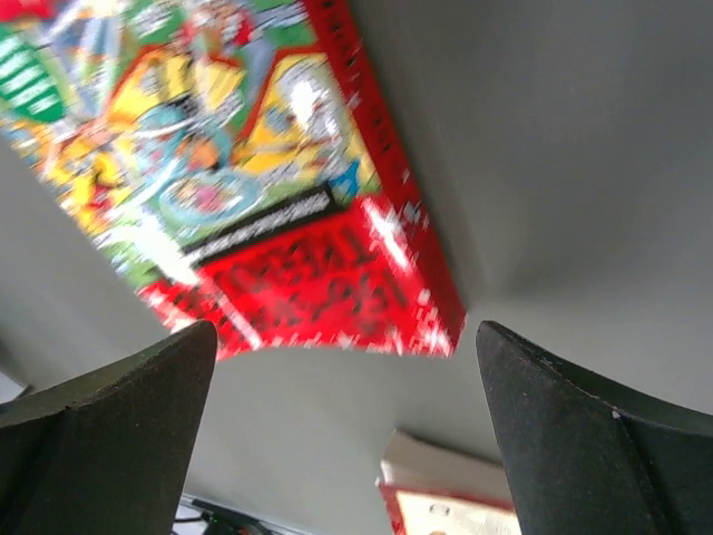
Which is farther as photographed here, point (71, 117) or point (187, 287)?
point (187, 287)

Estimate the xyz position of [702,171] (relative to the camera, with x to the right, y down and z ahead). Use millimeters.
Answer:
(83, -24, 103)

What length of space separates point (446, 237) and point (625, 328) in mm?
65

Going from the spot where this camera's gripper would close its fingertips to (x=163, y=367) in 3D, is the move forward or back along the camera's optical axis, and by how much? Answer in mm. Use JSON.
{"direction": "back", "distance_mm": 42}

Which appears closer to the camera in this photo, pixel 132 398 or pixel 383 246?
pixel 132 398

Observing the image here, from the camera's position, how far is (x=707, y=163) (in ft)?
0.333

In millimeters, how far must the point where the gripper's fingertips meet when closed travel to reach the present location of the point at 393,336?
22

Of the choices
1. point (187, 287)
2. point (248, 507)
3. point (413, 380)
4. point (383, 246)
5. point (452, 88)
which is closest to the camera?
point (452, 88)

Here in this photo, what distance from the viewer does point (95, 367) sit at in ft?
1.477

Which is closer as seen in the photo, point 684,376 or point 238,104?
point 238,104

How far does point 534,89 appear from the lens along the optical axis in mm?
107

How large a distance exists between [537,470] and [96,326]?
365 mm

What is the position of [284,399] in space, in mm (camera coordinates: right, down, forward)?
(-48, 87, 294)

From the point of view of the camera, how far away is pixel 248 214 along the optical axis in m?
0.150

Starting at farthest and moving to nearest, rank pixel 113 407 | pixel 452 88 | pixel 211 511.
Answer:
pixel 211 511 > pixel 452 88 > pixel 113 407

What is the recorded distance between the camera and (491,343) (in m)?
0.137

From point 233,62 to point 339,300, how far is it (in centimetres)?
8.5

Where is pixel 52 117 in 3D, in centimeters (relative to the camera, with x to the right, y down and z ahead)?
(-10.5, -5.3, 14.9)

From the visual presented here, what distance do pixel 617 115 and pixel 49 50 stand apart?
0.163 m

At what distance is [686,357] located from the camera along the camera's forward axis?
13.9 cm

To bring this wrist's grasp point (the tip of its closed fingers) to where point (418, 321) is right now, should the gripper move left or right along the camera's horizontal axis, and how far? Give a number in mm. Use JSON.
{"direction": "right", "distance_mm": 25}

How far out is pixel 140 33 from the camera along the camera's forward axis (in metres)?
0.119

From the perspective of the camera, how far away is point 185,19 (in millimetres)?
112

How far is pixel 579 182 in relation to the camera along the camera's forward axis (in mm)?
117

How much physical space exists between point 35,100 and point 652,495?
197 mm

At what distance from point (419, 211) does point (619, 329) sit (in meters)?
0.077

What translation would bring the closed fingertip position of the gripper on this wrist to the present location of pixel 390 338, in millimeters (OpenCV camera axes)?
(17, 5, 15)
